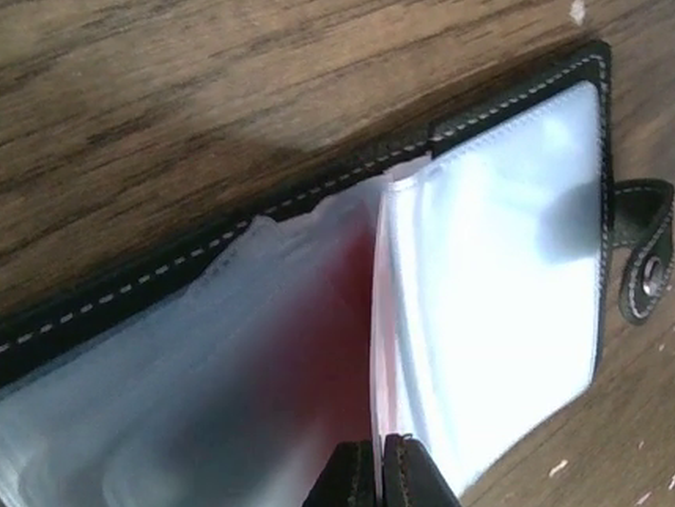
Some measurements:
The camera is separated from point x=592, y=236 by 0.155m.
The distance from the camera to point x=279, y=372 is 0.111m.
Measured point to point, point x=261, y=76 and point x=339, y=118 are 0.017m apart.
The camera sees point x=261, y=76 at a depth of 0.099m.
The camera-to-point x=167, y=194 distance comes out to 0.098m.
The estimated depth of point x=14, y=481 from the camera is 0.094m.
